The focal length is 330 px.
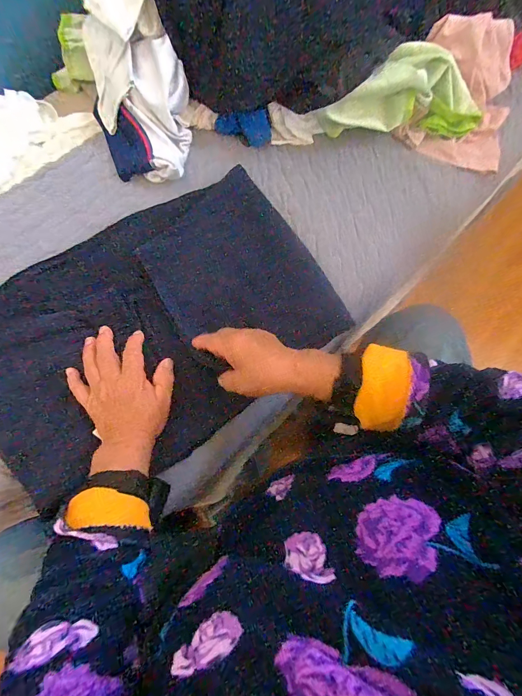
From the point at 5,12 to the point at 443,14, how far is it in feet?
2.287

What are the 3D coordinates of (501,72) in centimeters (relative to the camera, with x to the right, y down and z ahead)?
(37.3, -42.8, 51.0)

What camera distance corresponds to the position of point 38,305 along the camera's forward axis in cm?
41.9

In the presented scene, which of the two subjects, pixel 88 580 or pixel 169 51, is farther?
pixel 169 51

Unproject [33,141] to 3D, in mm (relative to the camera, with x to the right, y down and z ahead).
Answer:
(-358, -325, 517)

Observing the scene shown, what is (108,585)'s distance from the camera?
0.818 ft

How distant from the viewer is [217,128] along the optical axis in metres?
0.535

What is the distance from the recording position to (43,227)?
1.539 feet

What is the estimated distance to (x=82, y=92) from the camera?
585mm

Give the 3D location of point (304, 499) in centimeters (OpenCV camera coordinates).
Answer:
(3.8, 13.1, 28.5)

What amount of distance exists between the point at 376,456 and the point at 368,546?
0.088 metres

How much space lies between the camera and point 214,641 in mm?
196

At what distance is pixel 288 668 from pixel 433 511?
4.88 inches

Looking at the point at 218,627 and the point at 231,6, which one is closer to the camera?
the point at 218,627

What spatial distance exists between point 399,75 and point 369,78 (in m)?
0.041

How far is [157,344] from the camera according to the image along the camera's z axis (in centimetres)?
41.8

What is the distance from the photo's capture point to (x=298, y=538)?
0.246m

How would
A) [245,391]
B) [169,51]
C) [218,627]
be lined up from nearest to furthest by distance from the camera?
[218,627] < [245,391] < [169,51]

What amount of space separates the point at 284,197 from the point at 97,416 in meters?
0.403

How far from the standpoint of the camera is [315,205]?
1.642ft

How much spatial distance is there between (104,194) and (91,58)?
0.211 meters

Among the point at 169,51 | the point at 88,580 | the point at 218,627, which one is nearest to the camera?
the point at 218,627

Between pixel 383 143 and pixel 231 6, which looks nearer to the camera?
pixel 231 6
